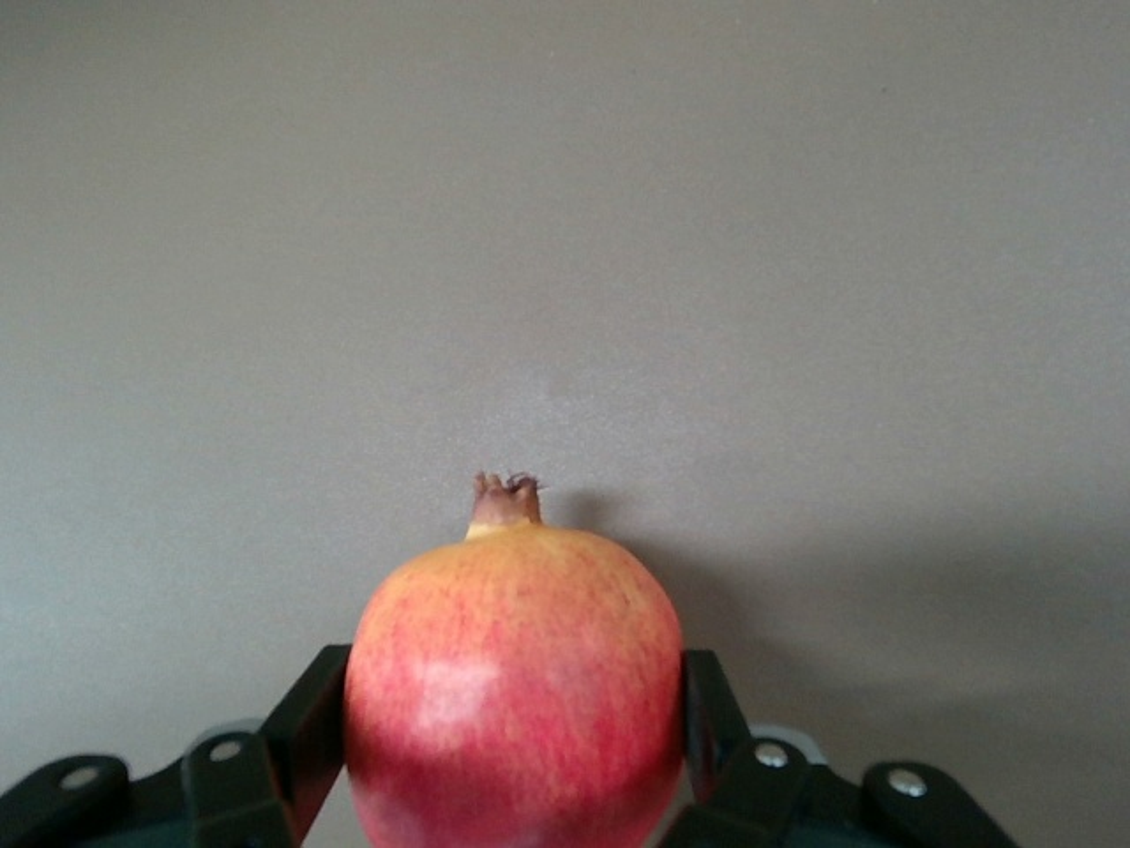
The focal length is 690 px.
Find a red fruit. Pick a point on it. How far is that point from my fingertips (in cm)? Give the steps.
Where the fingertips would meet: pixel (524, 675), depth ≈ 16.4 cm
Red fruit: pixel (516, 711), depth ≈ 12.1 cm
Ahead = object depth - fingertip depth = 12.1 - 16.4 = -4.3 cm
Right of the fingertips ≈ 0.1 cm
Down from the fingertips ≈ -0.9 cm
Total distance = √(ahead² + right² + down²) = √((-4.3)² + 0.1² + (-0.9)²) = 4.4 cm
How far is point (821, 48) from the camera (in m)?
0.191
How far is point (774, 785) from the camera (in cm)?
10.2
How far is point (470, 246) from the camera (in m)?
0.215
